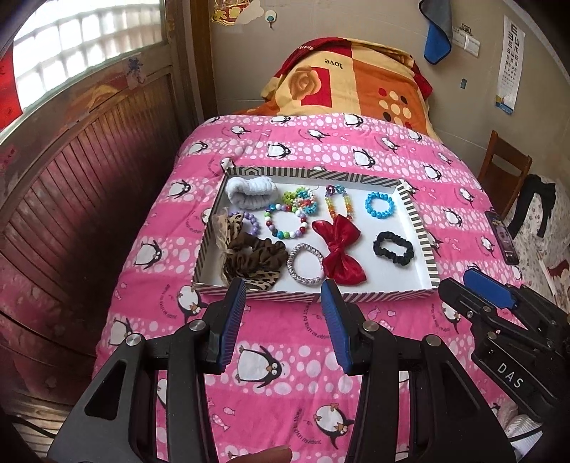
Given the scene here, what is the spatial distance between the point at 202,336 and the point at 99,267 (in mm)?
454

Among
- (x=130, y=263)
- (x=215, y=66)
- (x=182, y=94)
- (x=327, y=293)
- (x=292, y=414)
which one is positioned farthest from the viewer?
(x=215, y=66)

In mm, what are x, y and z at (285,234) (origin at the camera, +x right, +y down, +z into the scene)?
(6, 2, 323)

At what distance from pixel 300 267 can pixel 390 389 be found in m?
0.25

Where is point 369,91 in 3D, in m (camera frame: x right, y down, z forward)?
(0.265, -0.431, 0.529)

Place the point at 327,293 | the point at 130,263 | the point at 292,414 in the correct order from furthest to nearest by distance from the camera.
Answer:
the point at 130,263
the point at 292,414
the point at 327,293

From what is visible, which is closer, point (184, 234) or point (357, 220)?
point (184, 234)

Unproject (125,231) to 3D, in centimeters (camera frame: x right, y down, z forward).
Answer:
(-39.0, -0.5, 44.9)

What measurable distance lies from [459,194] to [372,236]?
0.32m

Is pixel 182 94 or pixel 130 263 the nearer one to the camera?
pixel 130 263

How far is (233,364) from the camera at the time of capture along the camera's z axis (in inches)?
8.53

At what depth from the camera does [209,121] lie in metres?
0.52

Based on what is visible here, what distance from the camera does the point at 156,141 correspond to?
51.7 centimetres

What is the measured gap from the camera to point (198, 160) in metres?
0.42

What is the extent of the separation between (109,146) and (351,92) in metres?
0.64

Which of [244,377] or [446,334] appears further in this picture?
[446,334]

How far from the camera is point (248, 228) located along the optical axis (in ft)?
1.10

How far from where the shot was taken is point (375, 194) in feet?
1.26

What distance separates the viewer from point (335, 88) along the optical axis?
52.4 centimetres

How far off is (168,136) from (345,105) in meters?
0.54

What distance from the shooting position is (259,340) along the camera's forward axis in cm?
23.7

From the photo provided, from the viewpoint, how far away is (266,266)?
282mm

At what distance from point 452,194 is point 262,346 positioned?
0.52m
